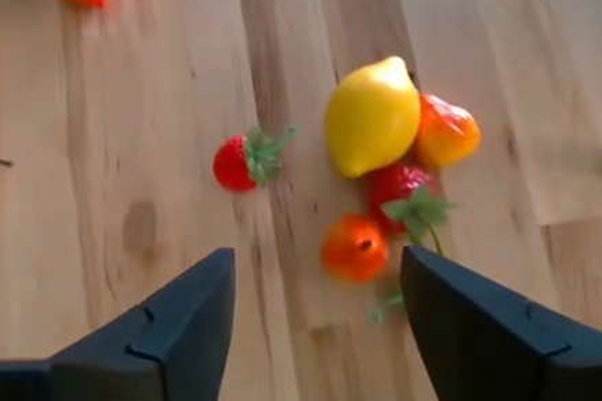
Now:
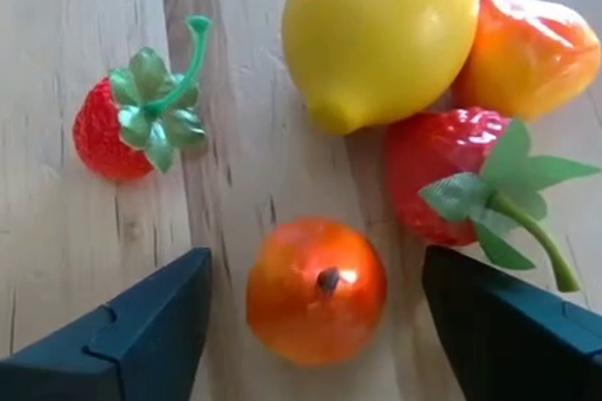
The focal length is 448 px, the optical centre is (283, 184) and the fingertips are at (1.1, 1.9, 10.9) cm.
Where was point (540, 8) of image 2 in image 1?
[451, 111]
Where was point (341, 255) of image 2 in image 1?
[369, 233]
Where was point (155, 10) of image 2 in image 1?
[248, 92]
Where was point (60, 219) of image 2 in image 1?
[205, 210]
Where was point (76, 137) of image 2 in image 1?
[216, 169]
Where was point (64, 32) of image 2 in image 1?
[198, 104]
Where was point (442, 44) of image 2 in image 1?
[402, 132]
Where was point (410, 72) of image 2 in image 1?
[387, 146]
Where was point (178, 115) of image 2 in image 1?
[268, 158]
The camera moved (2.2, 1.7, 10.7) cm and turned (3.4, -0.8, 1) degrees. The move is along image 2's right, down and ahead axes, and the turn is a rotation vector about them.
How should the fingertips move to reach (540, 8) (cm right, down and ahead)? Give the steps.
Match in image 1: (451, 111)
Lens distortion: small
Without the rotation = (451, 111) rotated by (-3.4, 0.8, -1) degrees = (456, 135)
Parallax in y = 135 - 8 = 127 px
Pixels from centre = 135 - 184 = -49 px
Depth = (focal length · move down - pixels from centre · move ahead) / parallax = (448 · 1.7 - (-49) · 10.7) / 127 = (761.6 - (-524.3)) / 127 = 1285.9 / 127 = 10.1 cm
Right of the camera = (x - centre x) · depth / focal length = (540 - 283) · 10.1 / 448 = 5.8 cm
Down from the camera = (y - centre y) · depth / focal length = (8 - 184) · 10.1 / 448 = -4.0 cm
From the fingertips = (right, down, depth) - fingertips = (5.8, -4.0, 10.1) - (1.1, 1.9, 10.9) = (4.7, -5.9, -0.8) cm
Between the fingers? no
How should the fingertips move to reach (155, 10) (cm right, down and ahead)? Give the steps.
Match in image 1: (248, 92)
Lens distortion: small
Without the rotation = (248, 92) rotated by (-3.4, 0.8, -1) degrees = (253, 120)
Parallax in y = 120 - 10 = 110 px
Pixels from centre = 120 - 184 = -64 px
Depth = (focal length · move down - pixels from centre · move ahead) / parallax = (448 · 1.7 - (-64) · 10.7) / 110 = (761.6 - (-684.8)) / 110 = 1446.4 / 110 = 13.1 cm
Right of the camera = (x - centre x) · depth / focal length = (155 - 283) · 13.1 / 448 = -3.7 cm
Down from the camera = (y - centre y) · depth / focal length = (10 - 184) · 13.1 / 448 = -5.1 cm
From the fingertips = (right, down, depth) - fingertips = (-3.7, -5.1, 13.1) - (1.1, 1.9, 10.9) = (-4.8, -7.0, 2.2) cm
Between the fingers? no
